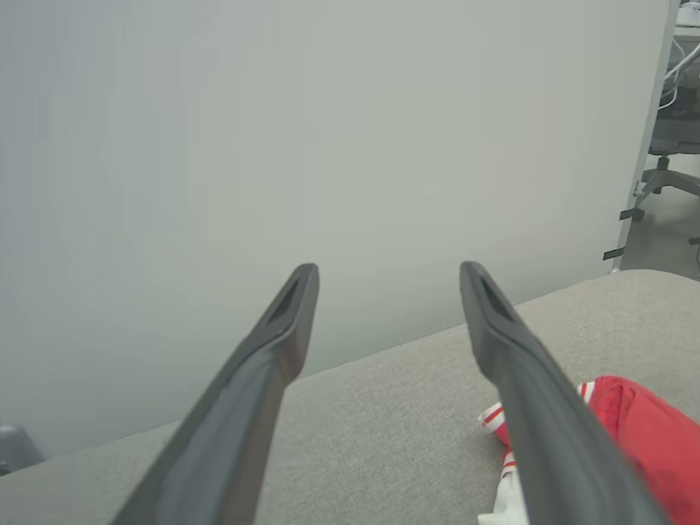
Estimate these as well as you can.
Is the spot at column 44, row 425 nearer to the camera than the spot at column 281, row 91, or the other way round? Answer in a sentence.
Between the spot at column 281, row 91 and the spot at column 44, row 425, the one more in the foreground is the spot at column 281, row 91.
What is the distance between the spot at column 281, row 91 and the spot at column 243, row 217, measured point to point? Answer in a sentence.
In the real scene, the spot at column 281, row 91 and the spot at column 243, row 217 are separated by 6.8 inches, point to point.
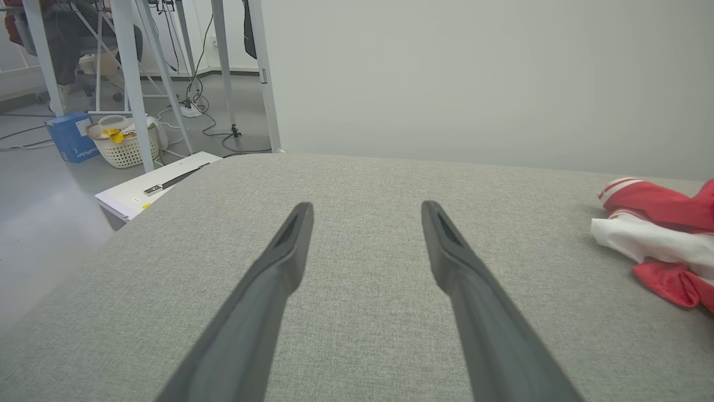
Is the spot at column 375, row 382 nearer to the camera than the spot at column 366, row 164, or the other way round? Answer in a sentence.
Between the spot at column 366, row 164 and the spot at column 375, row 382, the one more in the foreground is the spot at column 375, row 382.
What is the distance between the spot at column 612, row 33 and the spot at column 599, row 229, measured point to point? Answer in a sentence.
In the real scene, the spot at column 612, row 33 and the spot at column 599, row 229 are separated by 18.7 inches, point to point.
